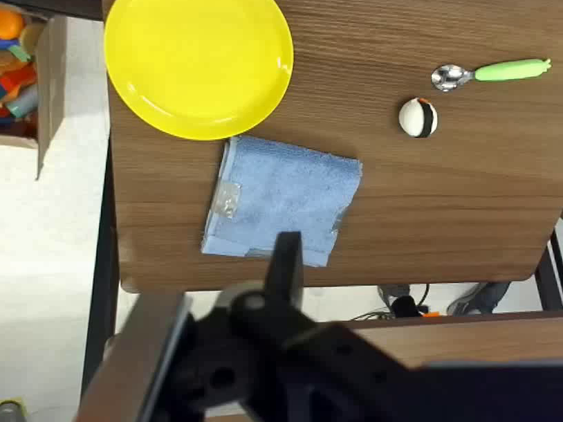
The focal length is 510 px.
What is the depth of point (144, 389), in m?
0.082
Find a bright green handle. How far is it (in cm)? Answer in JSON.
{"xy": [492, 72], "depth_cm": 58.4}
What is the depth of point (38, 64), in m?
0.862
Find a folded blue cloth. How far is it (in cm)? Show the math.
Position in the image: (288, 189)
Edges: (215, 191), (341, 220)
Apparent size = sqrt((341 - 215)**2 + (220 - 191)**2) = 129 px
Physical size ~ 15.9 cm
Depth = focal length * physical size / apparent size = 510 * 15.9 / 129 = 62.9 cm
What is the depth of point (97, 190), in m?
1.302
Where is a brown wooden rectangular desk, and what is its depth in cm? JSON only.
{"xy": [492, 175], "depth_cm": 68.8}
